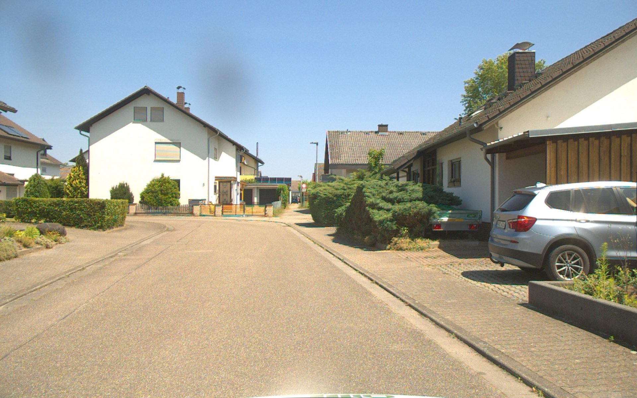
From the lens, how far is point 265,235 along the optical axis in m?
20.8

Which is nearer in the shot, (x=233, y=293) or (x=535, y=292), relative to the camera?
(x=535, y=292)

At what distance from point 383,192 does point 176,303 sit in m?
10.5

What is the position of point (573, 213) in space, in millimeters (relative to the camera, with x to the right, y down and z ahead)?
(4214, 284, 9058)

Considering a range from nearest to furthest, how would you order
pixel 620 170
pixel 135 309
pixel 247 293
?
pixel 135 309
pixel 247 293
pixel 620 170

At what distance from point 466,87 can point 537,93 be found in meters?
59.2

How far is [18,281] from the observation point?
989cm

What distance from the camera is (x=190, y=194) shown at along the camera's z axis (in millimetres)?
42191

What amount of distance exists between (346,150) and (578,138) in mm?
34091

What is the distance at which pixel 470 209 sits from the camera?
15781 millimetres

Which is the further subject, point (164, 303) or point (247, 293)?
point (247, 293)

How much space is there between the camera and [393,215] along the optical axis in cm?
1522

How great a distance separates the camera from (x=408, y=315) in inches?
285

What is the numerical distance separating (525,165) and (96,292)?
1192 centimetres

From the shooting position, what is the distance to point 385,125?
161ft

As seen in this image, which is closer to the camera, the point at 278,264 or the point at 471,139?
the point at 278,264

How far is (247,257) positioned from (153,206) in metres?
27.7

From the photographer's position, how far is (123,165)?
4203 centimetres

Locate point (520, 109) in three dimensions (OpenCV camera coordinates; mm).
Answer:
(5723, -2394, 15551)

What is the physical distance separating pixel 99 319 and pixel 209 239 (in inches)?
476

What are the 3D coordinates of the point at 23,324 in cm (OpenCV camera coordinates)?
(-376, 154, 671)

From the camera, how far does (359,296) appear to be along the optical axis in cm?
846

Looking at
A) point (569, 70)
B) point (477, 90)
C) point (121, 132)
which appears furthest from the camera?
point (477, 90)
